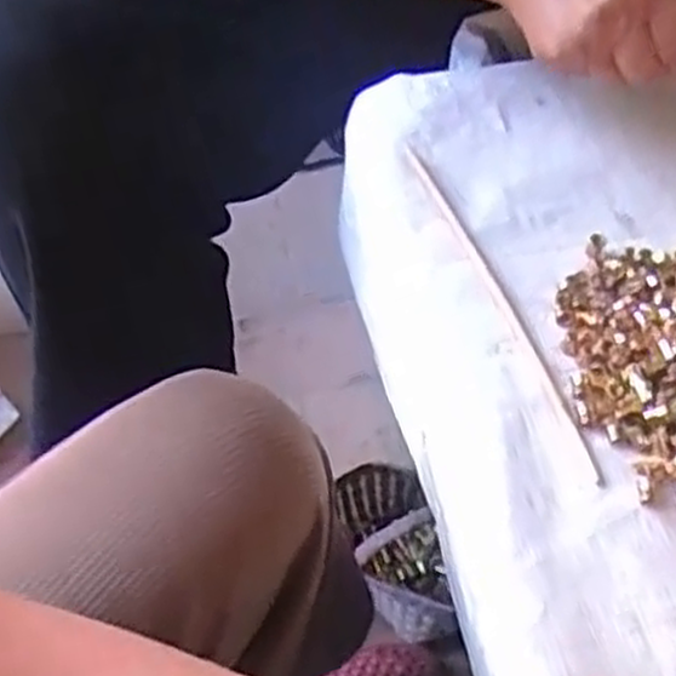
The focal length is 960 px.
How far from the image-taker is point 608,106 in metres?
0.61

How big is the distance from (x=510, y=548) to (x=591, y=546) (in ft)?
0.12

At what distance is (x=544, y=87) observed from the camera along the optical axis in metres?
0.60

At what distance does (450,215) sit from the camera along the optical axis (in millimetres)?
531

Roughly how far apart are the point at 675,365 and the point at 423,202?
164mm

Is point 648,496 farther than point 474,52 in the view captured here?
No

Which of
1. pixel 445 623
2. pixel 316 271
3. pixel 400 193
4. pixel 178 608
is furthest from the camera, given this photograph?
pixel 316 271

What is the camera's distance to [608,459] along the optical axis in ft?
1.45

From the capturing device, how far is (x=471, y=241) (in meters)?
0.52

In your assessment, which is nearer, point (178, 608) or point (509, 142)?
point (178, 608)

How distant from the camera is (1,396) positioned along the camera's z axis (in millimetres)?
935

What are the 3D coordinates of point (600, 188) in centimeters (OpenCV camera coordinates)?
(14.9, -8.5, 55.8)

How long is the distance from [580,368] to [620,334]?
1.04 inches

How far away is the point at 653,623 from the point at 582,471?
7.3 cm

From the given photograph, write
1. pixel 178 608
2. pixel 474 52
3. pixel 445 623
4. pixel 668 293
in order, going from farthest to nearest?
pixel 445 623, pixel 474 52, pixel 668 293, pixel 178 608

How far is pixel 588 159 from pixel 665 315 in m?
0.14

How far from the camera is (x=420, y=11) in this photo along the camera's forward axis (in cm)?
61.5

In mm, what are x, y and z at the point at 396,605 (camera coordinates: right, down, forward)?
(47, 214, 766)

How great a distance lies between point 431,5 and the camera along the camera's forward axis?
24.40 inches

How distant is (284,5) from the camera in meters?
0.61

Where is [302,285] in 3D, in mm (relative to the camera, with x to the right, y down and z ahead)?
(-39, -57, 1047)

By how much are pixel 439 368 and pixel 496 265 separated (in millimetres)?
69

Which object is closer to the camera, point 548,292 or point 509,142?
point 548,292
